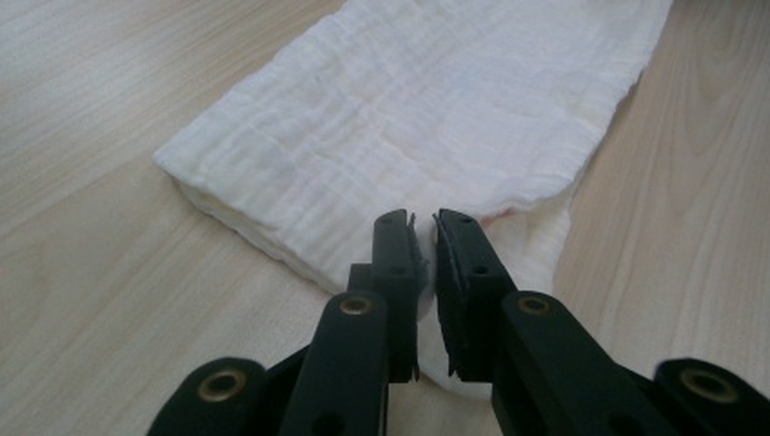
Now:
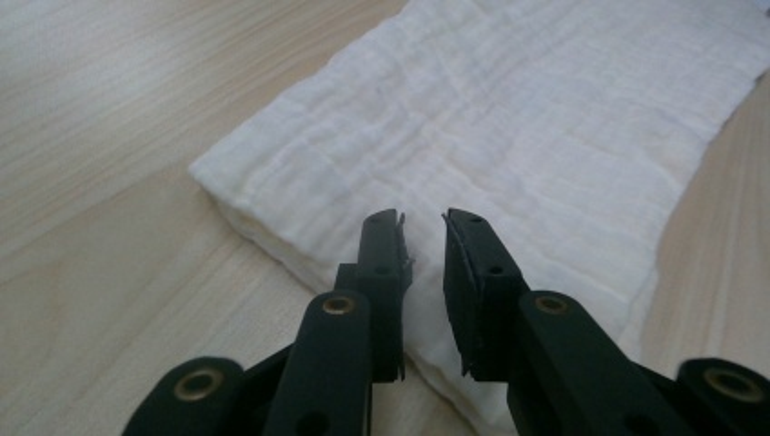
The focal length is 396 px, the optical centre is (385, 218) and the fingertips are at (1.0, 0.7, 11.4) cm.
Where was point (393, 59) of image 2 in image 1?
[331, 50]
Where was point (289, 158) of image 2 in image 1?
[238, 141]
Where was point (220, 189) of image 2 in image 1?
[179, 171]
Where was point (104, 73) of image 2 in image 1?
[76, 81]
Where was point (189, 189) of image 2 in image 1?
[155, 175]
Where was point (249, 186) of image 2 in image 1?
[203, 166]
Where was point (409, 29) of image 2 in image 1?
[346, 24]
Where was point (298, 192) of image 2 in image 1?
[247, 168]
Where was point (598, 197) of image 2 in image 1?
[518, 150]
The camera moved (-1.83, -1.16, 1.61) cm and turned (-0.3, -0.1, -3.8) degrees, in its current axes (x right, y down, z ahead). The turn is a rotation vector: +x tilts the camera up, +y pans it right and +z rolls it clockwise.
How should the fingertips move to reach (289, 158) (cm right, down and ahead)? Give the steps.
In image 1: (238, 141)
Lens distortion: small
Corrected for the turn = (238, 141) rotated by (0.3, 0.1, 3.8) degrees = (244, 129)
Disparity in x = 244 - 289 = -45 px
Pixels from centre = 244 - 385 = -141 px
Depth = (focal length · move right - pixels from centre · move ahead) / disparity = (396 · (-1.83) - (-141) · 1.61) / (-45) = (-724.68 - (-227.01)) / (-45) = -497.67 / (-45) = 11.1 cm
Right of the camera = (x - centre x) · depth / focal length = (289 - 385) · 11.1 / 396 = -2.7 cm
Down from the camera = (y - centre y) · depth / focal length = (158 - 218) · 11.1 / 396 = -1.7 cm
From the fingertips = (right, down, depth) - fingertips = (-2.7, -1.7, 11.1) - (1.0, 0.7, 11.4) = (-3.7, -2.4, -0.3) cm
Between the fingers? no
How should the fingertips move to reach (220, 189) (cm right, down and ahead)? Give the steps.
In image 1: (179, 171)
Lens distortion: small
Corrected for the turn = (179, 171) rotated by (0.3, 0.1, 3.8) degrees = (183, 155)
Disparity in x = 183 - 220 = -37 px
Pixels from centre = 183 - 385 = -202 px
Depth = (focal length · move right - pixels from centre · move ahead) / disparity = (396 · (-1.83) - (-202) · 1.61) / (-37) = (-724.68 - (-325.22)) / (-37) = -399.46 / (-37) = 10.8 cm
Right of the camera = (x - centre x) · depth / focal length = (220 - 385) · 10.8 / 396 = -4.5 cm
Down from the camera = (y - centre y) · depth / focal length = (189 - 218) · 10.8 / 396 = -0.8 cm
From the fingertips = (right, down, depth) - fingertips = (-4.5, -0.8, 10.8) - (1.0, 0.7, 11.4) = (-5.5, -1.5, -0.6) cm
Between the fingers? no
